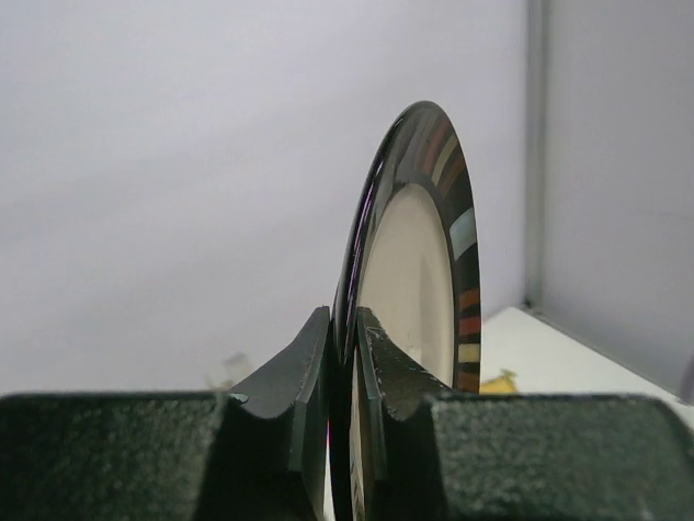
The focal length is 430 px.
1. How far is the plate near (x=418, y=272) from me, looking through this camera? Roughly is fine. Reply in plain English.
From the lens, the plate near (x=418, y=272) is about 0.24 m away.
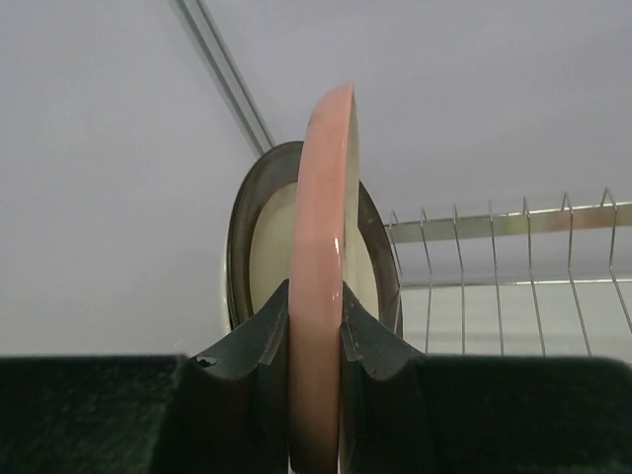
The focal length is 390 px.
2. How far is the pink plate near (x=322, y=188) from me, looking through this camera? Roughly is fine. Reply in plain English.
From the lens, the pink plate near (x=322, y=188) is about 0.11 m away.
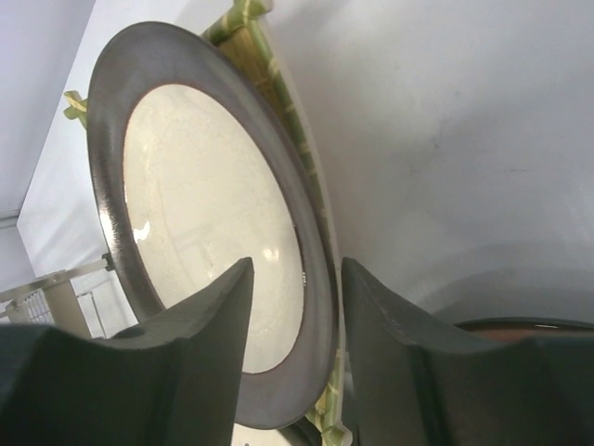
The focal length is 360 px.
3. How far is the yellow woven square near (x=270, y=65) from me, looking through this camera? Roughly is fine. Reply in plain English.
From the lens, the yellow woven square near (x=270, y=65) is about 0.14 m away.
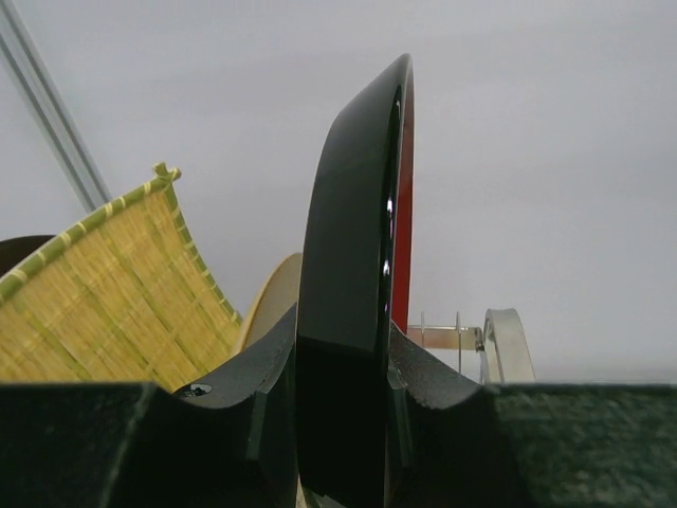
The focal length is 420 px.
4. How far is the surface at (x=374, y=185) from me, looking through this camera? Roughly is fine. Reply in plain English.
From the lens, the surface at (x=374, y=185) is about 0.10 m away.
